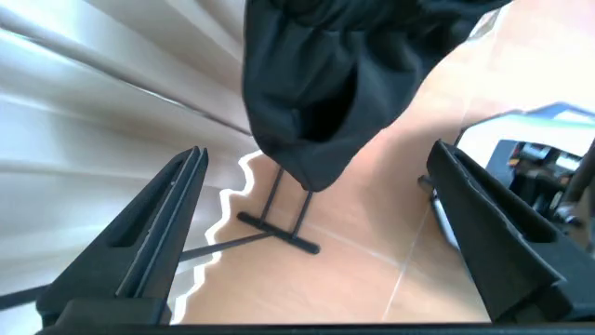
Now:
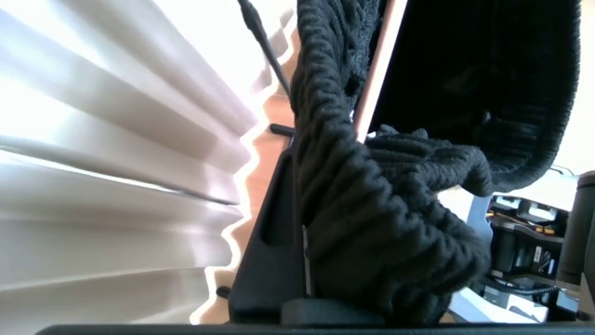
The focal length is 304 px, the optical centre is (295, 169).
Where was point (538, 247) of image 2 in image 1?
[557, 195]
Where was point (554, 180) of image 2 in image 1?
[592, 130]
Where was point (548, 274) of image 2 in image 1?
[562, 221]
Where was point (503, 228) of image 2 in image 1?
[525, 175]
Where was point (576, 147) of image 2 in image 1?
out of view
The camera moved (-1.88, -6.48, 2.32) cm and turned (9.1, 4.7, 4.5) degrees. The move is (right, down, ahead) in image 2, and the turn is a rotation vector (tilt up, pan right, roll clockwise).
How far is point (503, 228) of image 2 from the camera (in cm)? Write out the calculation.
Match in image 1: (525, 175)
Lens distortion: small
Without the rotation = (525, 175) rotated by (-9.1, -4.7, -4.5) degrees = (492, 206)
Shift in y = 206 - 228 = -22 px
Pixels from centre = 206 - 169 = 37 px
Depth = (focal length · move down - pixels from centre · move ahead) / shift = (304 · (-6.48) - 37 · 2.32) / (-22) = (-1969.92 - 85.84) / (-22) = -2055.76 / (-22) = 93.4 cm
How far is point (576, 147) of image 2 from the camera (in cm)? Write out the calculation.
Match in image 1: out of view, so can't triangulate
Estimated depth ≈ 112.1 cm
